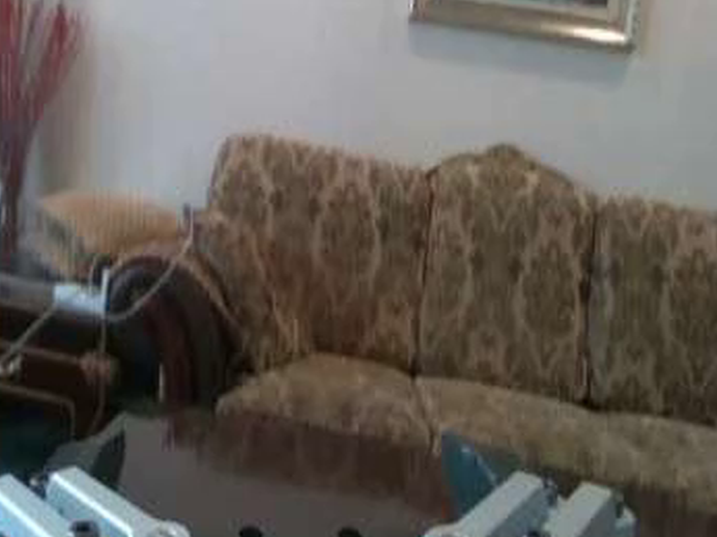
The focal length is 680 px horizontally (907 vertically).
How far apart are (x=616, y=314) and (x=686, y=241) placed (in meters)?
0.28

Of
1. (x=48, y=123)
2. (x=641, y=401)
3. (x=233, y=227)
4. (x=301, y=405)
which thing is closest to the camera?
(x=301, y=405)

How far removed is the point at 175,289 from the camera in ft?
5.42

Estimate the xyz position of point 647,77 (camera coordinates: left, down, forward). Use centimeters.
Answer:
(-101.5, -51.5, 256.4)

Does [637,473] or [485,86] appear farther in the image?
[485,86]

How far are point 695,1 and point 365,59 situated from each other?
1155 mm

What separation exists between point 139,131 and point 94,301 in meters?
0.93

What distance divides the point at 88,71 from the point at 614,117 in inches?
77.62

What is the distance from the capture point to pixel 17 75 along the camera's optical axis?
7.767ft

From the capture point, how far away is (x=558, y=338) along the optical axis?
7.290 feet

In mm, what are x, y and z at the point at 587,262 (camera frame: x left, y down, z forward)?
(-716, -19, 2286)

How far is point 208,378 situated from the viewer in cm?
167.7

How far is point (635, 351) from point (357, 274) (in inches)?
33.59

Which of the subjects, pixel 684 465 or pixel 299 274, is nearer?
pixel 684 465

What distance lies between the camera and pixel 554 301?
2.24 metres

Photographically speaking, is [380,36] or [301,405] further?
[380,36]

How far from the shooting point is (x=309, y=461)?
3.623 ft

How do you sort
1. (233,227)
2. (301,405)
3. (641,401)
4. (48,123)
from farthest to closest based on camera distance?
(48,123) > (641,401) > (233,227) > (301,405)

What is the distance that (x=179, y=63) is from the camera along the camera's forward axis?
251.0 cm

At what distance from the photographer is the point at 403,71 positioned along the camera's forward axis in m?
2.54

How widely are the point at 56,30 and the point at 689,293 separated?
7.491 ft

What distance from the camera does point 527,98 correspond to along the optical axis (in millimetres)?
2561

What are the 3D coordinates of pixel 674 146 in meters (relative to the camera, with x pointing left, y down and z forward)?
(-1.104, -0.331, 2.574)
